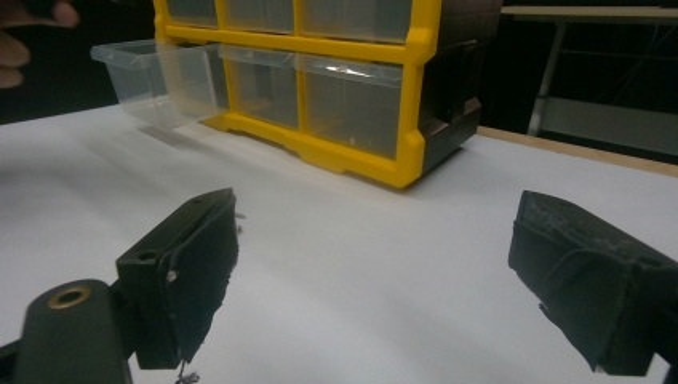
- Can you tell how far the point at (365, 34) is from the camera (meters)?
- around 0.276 m
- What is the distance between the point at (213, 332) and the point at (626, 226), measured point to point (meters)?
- around 0.299 m
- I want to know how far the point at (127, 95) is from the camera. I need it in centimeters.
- around 40.1 cm
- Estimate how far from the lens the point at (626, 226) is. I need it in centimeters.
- around 26.1 cm
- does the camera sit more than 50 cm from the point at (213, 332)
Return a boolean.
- false
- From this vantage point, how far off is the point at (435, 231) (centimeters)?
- around 25.8 cm
